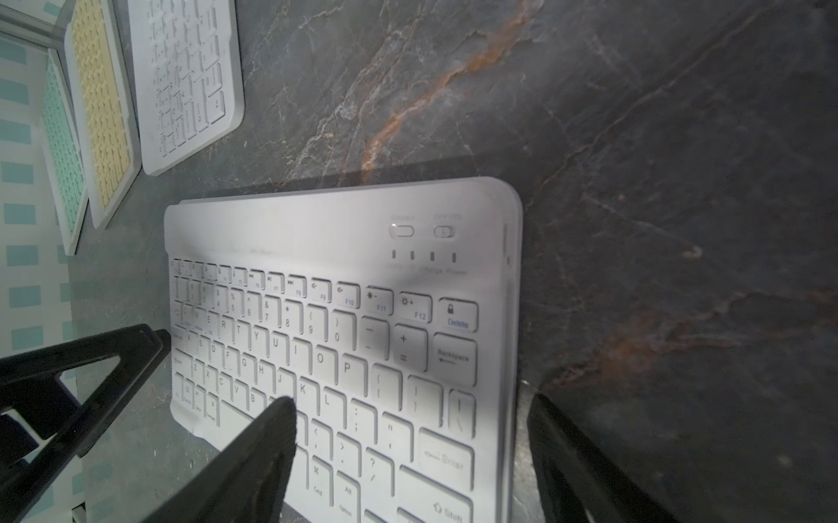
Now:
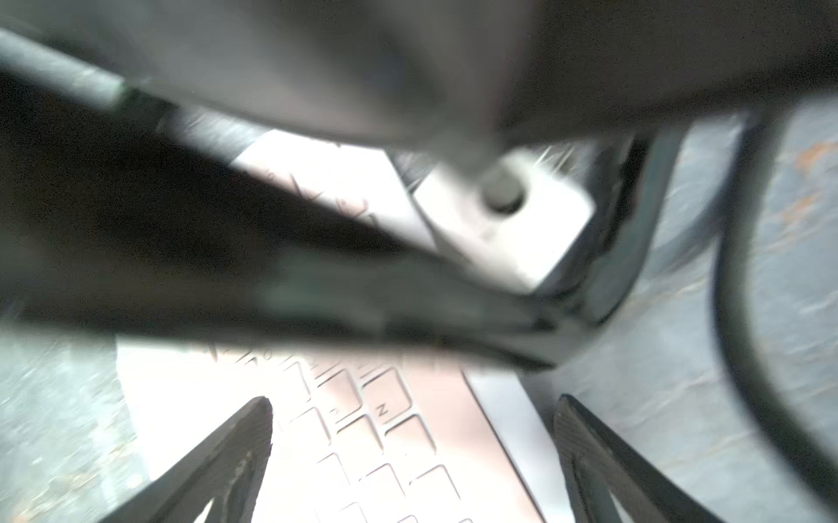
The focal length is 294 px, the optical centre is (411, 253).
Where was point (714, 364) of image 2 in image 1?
out of view
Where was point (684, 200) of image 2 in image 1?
out of view
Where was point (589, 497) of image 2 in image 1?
on the gripper
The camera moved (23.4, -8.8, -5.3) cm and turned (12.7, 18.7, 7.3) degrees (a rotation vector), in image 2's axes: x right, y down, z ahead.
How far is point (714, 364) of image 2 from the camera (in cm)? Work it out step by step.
Match in image 1: out of view, so can't triangulate
Estimated depth ≈ 9.1 cm
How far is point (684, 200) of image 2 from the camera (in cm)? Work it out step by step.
Match in image 1: out of view, so can't triangulate
Estimated depth ≈ 9.7 cm
